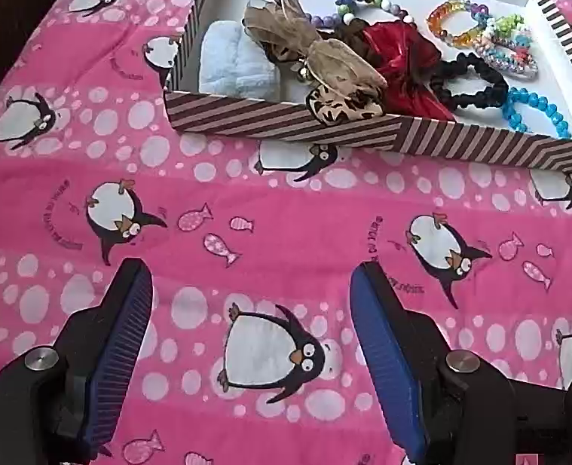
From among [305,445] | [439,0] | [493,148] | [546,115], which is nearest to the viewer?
[305,445]

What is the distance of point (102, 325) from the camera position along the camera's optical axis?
0.089 m

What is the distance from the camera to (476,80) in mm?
336

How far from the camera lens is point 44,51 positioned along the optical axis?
31.0 cm

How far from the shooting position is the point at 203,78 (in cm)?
26.5

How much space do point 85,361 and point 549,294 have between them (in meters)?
0.264

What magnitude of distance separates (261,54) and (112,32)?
143 mm

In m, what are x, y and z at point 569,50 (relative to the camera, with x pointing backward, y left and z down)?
(-0.337, -0.258, -0.150)

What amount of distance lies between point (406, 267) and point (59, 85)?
0.267 m

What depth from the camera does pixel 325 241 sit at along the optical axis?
0.261m

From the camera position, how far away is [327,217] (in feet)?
0.884

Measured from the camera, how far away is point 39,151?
272 millimetres

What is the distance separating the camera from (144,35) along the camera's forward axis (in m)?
0.331

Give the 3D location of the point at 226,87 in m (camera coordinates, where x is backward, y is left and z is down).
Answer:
(-0.263, 0.035, -0.085)

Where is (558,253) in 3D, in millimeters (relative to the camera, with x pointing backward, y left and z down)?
(-266, -177, 20)

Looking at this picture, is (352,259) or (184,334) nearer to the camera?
(184,334)

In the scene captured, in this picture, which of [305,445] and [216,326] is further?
[216,326]

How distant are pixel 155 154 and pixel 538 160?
0.848ft

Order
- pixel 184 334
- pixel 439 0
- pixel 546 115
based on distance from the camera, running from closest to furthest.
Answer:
pixel 184 334, pixel 546 115, pixel 439 0

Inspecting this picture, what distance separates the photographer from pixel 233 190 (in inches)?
10.79

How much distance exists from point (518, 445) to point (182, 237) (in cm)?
21.4

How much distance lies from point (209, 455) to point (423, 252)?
0.522 feet

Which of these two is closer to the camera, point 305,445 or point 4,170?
point 305,445
